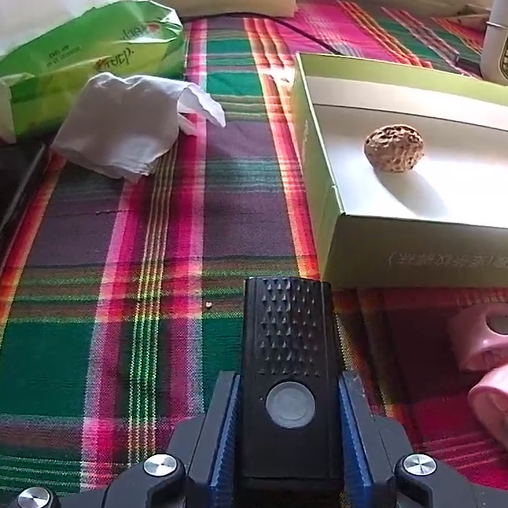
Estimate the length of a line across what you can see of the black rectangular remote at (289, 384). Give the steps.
Real span ≈ 2.5 cm
Edge pixels: (241, 383), (337, 385)
Span in the image = √((337 − 241)² + (385 − 383)²) = 96 px
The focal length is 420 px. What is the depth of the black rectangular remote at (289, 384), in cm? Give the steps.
Distance from the camera = focal length × real span ÷ span in the image = 420 × 2.5 ÷ 96 = 10.9 cm
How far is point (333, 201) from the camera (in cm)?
13.7
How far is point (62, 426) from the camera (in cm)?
11.3
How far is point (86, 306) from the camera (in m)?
0.141
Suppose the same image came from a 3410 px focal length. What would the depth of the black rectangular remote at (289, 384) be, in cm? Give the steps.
Distance from the camera = focal length × real span ÷ span in the image = 3410 × 2.5 ÷ 96 = 88.8 cm
